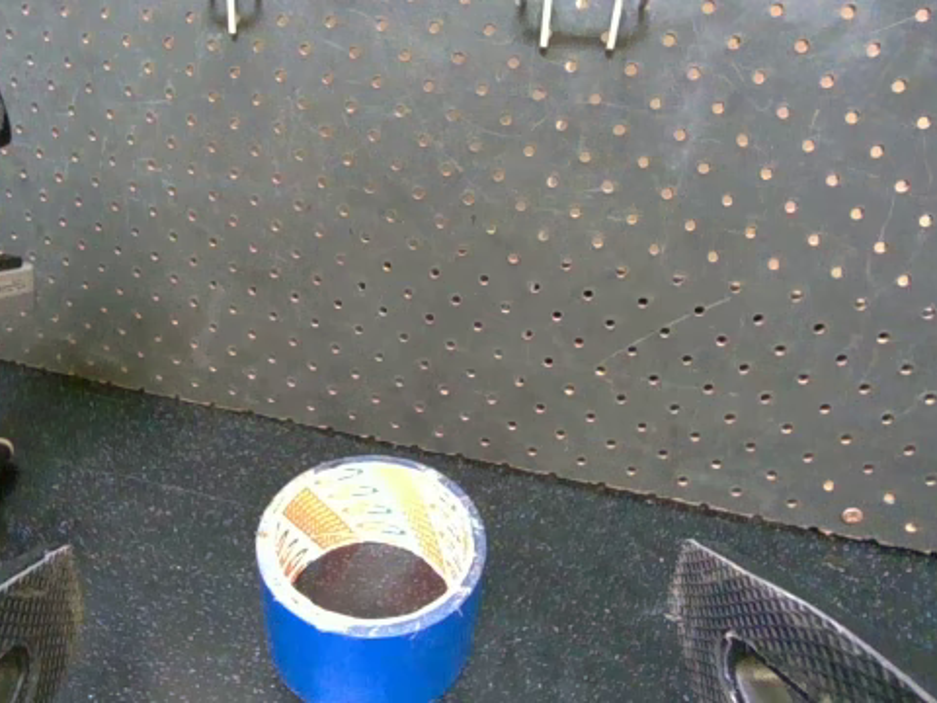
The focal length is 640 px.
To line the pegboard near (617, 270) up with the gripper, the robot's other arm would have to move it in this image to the left.
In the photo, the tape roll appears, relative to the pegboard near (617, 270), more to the left.
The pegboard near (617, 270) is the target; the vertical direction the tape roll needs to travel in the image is up.
